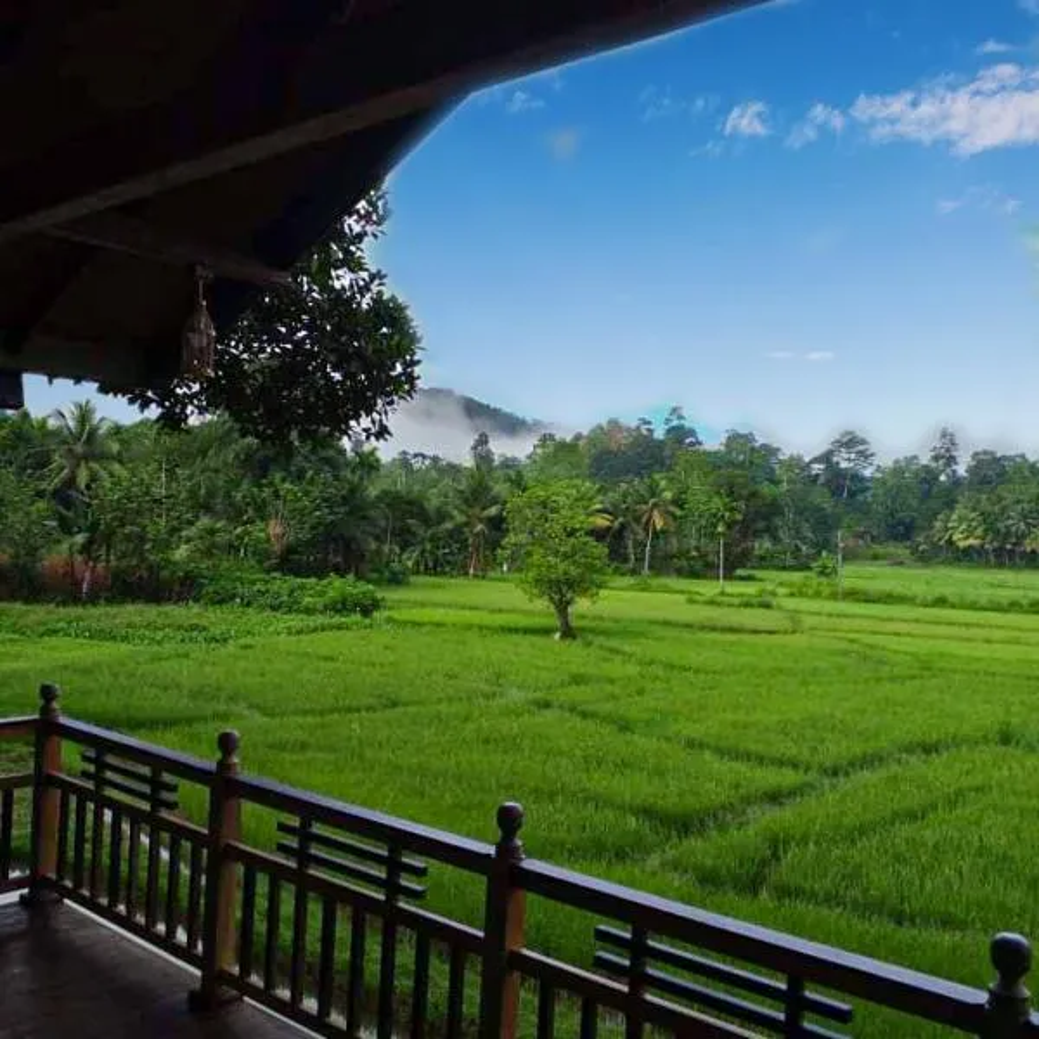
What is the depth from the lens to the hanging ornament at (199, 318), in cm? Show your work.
Edge pixels: (201, 267), (194, 381)
Actual span parallel to the image plane ~ 23.7 cm
Apparent span = sqrt((201 - 194)**2 + (381 - 267)**2) = 114 px
Focal length ~ 1040 px
Distance from the camera = focal length * actual span / apparent span = 1040 * 23.7 / 114 = 216.2 cm
